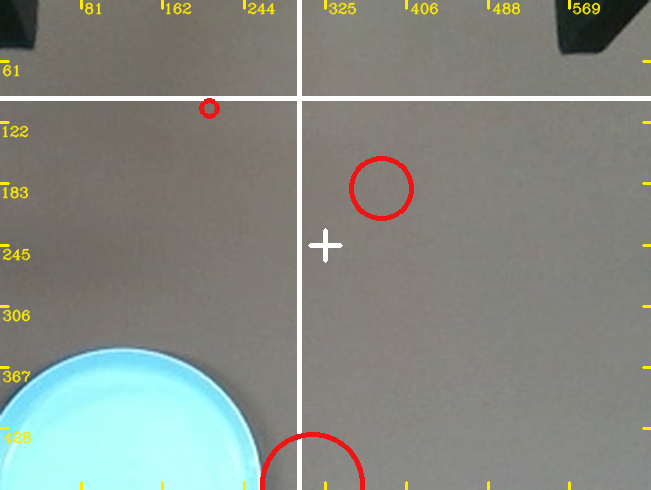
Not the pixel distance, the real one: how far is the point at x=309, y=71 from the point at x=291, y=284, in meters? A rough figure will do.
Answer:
0.17m
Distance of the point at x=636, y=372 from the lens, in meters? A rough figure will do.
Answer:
0.65m
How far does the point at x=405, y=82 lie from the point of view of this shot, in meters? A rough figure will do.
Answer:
0.70m
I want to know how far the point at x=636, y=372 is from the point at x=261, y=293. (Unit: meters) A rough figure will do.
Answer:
0.28m
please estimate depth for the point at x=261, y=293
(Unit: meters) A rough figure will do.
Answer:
0.63m
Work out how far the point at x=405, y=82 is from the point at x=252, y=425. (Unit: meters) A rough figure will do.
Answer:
0.29m
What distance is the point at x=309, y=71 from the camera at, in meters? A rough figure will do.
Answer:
0.69m
